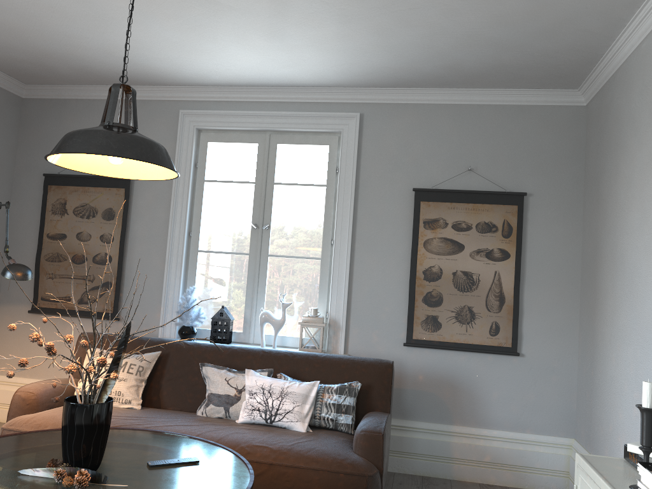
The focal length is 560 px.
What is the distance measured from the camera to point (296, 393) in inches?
127

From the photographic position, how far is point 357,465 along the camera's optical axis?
2.79 m

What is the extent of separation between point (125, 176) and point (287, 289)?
1996mm

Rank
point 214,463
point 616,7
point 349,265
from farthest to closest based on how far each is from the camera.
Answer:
point 349,265 → point 616,7 → point 214,463

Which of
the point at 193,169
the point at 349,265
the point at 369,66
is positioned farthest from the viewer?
the point at 193,169

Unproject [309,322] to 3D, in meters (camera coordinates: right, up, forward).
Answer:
(-0.12, -0.58, 3.98)

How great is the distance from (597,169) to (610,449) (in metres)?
1.71

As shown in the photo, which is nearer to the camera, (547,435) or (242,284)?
(547,435)

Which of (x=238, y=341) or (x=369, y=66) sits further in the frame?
(x=238, y=341)

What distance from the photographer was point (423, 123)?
4163 millimetres

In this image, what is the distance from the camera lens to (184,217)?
4.40 m

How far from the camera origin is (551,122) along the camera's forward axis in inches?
158

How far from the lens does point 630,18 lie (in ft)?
9.52

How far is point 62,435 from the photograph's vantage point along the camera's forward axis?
6.97 feet

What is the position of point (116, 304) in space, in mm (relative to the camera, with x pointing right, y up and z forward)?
(-1631, -498, 4404)

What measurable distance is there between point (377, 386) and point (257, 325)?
3.97 ft

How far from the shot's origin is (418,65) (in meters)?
3.70

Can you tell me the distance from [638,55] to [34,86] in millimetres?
4417

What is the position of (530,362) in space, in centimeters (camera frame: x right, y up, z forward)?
(141, -84, 389)

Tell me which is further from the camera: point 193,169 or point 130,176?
point 193,169

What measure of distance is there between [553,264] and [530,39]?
5.08 feet

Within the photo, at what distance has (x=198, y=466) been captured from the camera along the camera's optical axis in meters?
2.31

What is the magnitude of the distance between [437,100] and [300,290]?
5.69 ft
